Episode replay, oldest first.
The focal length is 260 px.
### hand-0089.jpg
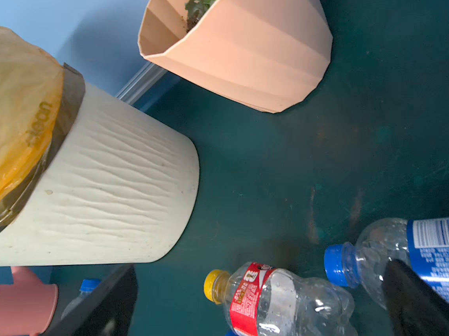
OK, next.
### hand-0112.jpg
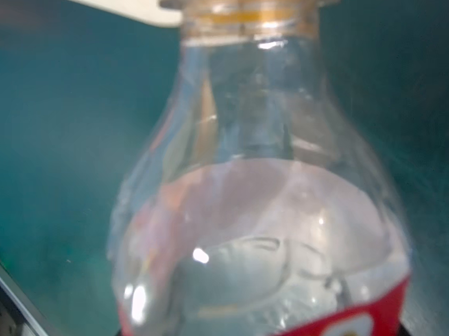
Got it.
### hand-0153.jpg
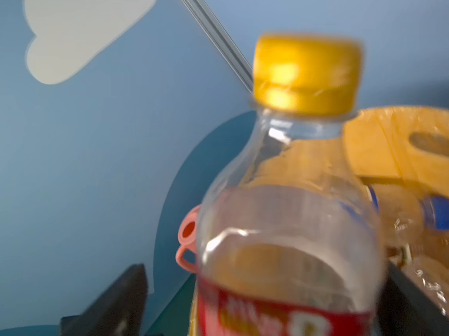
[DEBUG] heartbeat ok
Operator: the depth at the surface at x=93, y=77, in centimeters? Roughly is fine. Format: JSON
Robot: {"answer_cm": 57}
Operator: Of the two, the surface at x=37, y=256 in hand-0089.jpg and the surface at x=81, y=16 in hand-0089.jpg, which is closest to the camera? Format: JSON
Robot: {"answer": "surface at x=37, y=256 in hand-0089.jpg"}
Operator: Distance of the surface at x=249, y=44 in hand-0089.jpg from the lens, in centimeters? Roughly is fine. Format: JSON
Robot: {"answer_cm": 23}
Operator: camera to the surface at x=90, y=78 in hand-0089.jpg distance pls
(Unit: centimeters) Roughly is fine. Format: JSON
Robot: {"answer_cm": 60}
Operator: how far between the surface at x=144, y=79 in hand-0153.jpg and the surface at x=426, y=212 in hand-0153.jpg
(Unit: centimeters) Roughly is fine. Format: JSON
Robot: {"answer_cm": 57}
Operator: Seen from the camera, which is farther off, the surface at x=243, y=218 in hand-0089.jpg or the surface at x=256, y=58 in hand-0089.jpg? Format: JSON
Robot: {"answer": "surface at x=243, y=218 in hand-0089.jpg"}
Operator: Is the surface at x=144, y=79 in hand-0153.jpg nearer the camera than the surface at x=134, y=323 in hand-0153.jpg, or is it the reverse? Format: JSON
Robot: {"answer": "surface at x=134, y=323 in hand-0153.jpg"}
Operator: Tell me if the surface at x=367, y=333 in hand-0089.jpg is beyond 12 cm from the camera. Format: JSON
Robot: {"answer": true}
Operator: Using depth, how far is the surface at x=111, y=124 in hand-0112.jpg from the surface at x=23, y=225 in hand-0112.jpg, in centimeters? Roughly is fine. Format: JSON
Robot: {"answer_cm": 22}
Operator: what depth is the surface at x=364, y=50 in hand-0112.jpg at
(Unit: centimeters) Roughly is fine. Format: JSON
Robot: {"answer_cm": 15}
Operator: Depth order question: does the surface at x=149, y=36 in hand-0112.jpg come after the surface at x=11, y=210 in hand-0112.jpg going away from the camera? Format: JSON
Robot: {"answer": false}
